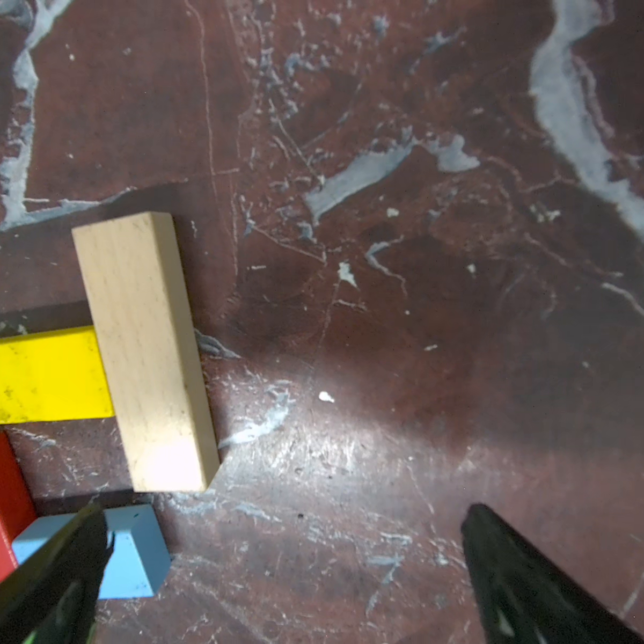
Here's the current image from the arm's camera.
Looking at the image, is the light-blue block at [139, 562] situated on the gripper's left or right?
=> Left.
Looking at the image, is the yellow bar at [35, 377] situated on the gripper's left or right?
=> Left.
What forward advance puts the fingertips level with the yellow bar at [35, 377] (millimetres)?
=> Approx. 46 millimetres.
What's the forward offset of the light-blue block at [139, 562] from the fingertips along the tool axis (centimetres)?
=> Approx. 2.2 centimetres.
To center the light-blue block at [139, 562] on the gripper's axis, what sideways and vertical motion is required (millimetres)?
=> Left: 56 millimetres / down: 53 millimetres.
